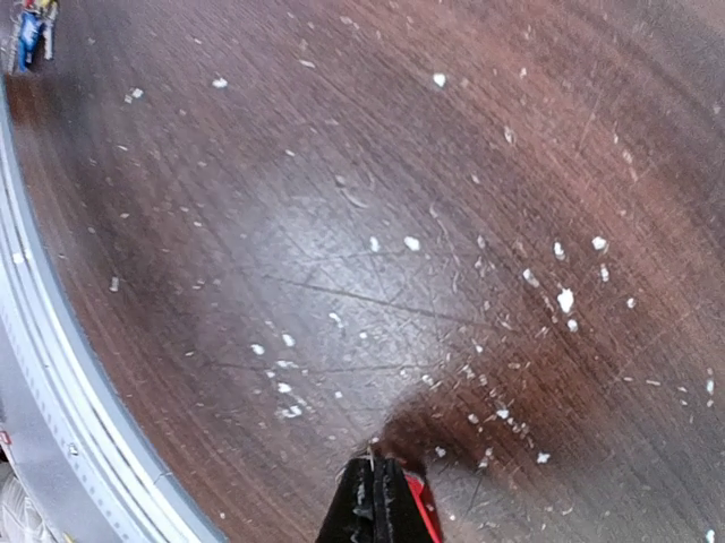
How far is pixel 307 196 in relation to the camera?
0.104 metres

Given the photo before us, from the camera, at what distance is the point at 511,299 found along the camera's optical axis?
0.087 m

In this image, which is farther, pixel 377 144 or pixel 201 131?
pixel 201 131

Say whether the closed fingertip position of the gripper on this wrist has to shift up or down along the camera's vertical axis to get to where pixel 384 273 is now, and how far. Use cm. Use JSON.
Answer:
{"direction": "up", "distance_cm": 5.3}

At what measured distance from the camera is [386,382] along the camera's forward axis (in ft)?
0.337

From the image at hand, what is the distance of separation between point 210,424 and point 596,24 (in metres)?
0.182

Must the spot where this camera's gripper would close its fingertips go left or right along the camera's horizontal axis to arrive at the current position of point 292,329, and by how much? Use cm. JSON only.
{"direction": "left", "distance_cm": 2.4}

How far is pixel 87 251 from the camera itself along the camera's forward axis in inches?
6.12

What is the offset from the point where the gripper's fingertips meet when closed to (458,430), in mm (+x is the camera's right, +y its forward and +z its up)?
(23, 5, 10)

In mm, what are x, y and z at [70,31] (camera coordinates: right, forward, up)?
(-178, 152, 143)

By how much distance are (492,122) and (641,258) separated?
48 millimetres

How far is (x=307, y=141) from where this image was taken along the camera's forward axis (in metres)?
0.102

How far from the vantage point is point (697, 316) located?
2.72 inches

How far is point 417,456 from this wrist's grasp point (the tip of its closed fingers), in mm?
17

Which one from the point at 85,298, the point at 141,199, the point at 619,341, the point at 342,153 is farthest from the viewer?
the point at 85,298

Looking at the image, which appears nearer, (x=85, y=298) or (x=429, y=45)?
(x=429, y=45)

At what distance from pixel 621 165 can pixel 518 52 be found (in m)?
0.036

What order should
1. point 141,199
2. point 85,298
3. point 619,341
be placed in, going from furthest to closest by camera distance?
point 85,298, point 141,199, point 619,341

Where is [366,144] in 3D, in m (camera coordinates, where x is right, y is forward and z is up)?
(0.000, 0.095, 0.032)

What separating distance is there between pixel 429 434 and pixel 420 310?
3.6 cm

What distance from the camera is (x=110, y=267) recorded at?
0.486 feet

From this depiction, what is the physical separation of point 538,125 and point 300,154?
0.207 feet

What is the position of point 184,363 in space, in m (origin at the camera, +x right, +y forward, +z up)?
(-0.071, 0.135, -0.037)

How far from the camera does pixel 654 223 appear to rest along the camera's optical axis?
7.2cm

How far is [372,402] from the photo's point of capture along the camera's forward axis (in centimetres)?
10.5

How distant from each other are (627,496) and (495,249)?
3.28 inches
